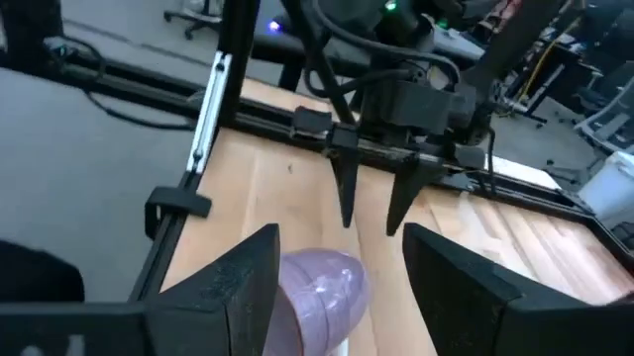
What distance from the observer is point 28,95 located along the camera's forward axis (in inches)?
58.20

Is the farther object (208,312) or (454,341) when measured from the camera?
(454,341)

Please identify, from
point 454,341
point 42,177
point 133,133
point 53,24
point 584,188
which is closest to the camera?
point 454,341

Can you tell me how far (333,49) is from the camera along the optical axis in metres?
0.710

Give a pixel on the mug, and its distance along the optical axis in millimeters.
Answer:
[319, 290], 222 millimeters

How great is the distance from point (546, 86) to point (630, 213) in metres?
2.087

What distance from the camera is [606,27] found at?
3270 mm

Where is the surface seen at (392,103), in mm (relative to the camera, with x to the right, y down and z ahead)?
(59, -57, 242)

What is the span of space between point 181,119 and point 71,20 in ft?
7.888

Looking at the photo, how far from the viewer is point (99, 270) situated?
1008 mm

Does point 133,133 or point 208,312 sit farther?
point 133,133

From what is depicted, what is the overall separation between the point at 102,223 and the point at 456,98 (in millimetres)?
1258

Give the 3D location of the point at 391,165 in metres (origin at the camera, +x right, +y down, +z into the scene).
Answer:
(0.123, -0.021, 0.513)

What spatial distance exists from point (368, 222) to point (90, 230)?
3.573ft

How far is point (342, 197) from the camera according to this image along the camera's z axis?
0.294 meters

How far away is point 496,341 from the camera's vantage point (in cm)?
6.1

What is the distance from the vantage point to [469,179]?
21.85 inches

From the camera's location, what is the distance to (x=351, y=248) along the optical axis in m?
0.371
